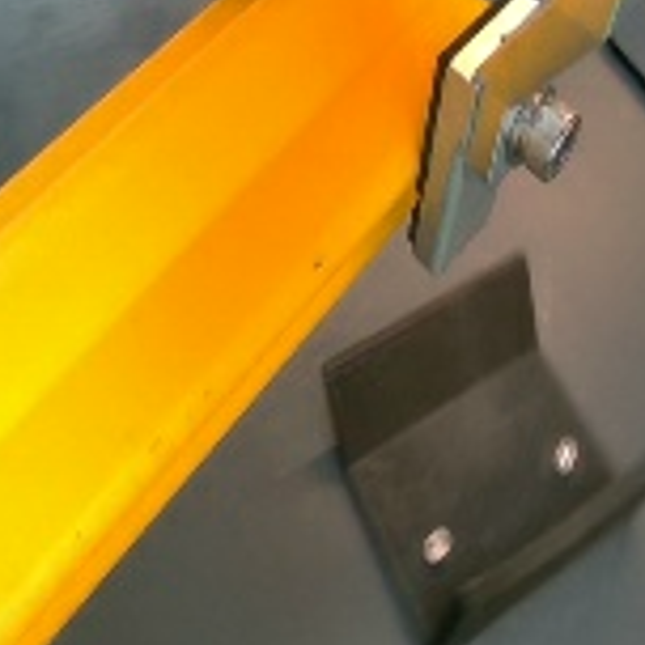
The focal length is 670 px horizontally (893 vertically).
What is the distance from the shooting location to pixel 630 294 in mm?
388

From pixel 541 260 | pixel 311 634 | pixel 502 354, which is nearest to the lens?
pixel 311 634

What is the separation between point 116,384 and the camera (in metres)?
0.114

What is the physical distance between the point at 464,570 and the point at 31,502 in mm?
238

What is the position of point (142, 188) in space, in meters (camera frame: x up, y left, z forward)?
(0.018, 0.032, 0.117)

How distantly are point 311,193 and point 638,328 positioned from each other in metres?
0.310

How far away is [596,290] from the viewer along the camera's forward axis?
1.274 feet

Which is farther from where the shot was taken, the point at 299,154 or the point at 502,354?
the point at 502,354

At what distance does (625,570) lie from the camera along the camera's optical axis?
321 mm

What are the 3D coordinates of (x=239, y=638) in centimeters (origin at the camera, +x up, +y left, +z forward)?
(-10.4, 3.7, 29.8)

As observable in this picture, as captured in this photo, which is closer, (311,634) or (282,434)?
(311,634)

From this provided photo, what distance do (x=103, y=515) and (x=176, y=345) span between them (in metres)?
0.024

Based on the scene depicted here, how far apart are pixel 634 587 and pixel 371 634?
125mm

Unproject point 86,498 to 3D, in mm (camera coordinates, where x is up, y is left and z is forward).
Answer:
(-22, 39, 111)

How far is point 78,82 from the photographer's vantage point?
1.166 ft

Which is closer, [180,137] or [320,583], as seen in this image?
[180,137]

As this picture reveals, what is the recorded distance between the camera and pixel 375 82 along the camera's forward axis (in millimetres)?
130

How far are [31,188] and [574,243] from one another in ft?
1.149

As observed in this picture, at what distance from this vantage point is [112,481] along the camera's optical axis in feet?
0.370

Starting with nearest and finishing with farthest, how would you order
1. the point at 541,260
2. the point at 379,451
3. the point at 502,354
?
the point at 379,451 → the point at 502,354 → the point at 541,260

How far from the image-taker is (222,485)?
32.6 centimetres

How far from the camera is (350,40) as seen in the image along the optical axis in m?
0.128
